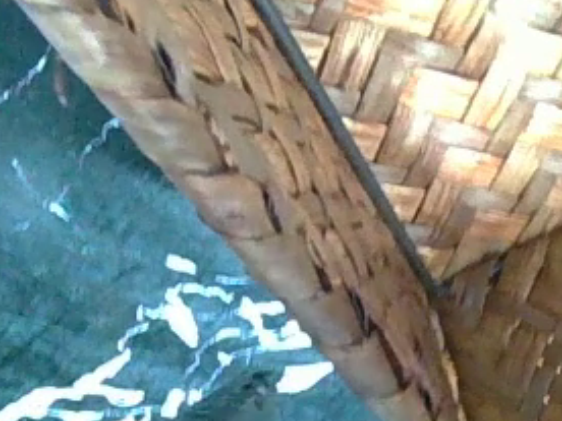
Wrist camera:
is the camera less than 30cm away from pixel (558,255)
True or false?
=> True.
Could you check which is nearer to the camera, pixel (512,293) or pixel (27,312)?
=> pixel (512,293)
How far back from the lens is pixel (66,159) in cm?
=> 16.6
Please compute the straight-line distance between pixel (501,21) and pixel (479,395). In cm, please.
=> 6.4
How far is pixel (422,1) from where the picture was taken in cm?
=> 13.9
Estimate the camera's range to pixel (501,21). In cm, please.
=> 14.2
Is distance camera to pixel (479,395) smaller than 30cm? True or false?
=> True.
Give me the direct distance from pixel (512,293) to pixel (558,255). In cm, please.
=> 1.2
